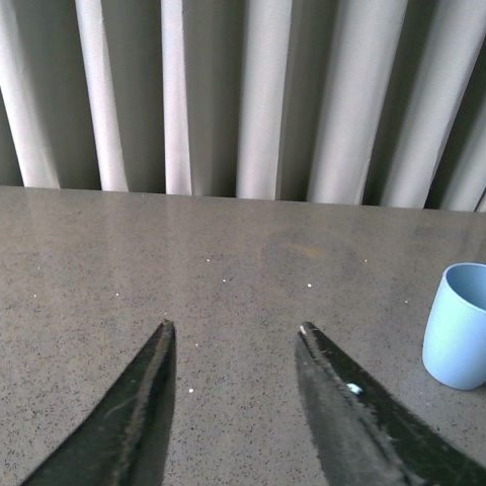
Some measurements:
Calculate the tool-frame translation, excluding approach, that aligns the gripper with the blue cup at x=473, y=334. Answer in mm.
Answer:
224mm right and 162mm down.
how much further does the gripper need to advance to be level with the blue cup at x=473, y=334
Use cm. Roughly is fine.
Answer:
Roughly 18cm.
